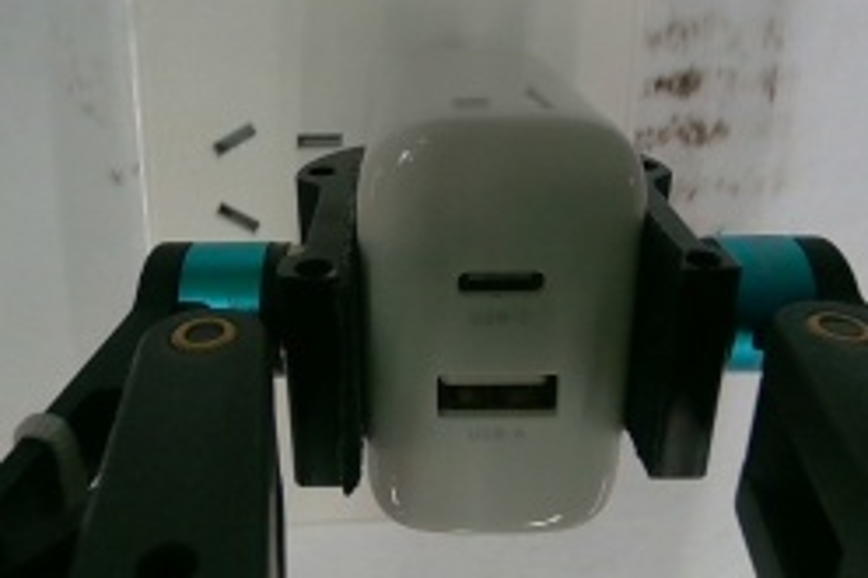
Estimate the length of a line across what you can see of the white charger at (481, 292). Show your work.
Physical size: about 3.1 cm
Edges: (369, 292), (631, 292)
Size in pixels = 631 - 369 = 262 px
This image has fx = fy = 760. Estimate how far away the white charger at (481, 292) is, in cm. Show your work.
Distance from the camera = focal length * physical size / size in pixels = 760 * 3.1 / 262 = 9.0 cm
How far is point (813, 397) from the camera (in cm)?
6.5
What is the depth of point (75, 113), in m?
0.15
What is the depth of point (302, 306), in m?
0.08
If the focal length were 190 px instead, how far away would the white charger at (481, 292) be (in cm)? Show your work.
Distance from the camera = focal length * physical size / size in pixels = 190 * 3.1 / 262 = 2.2 cm
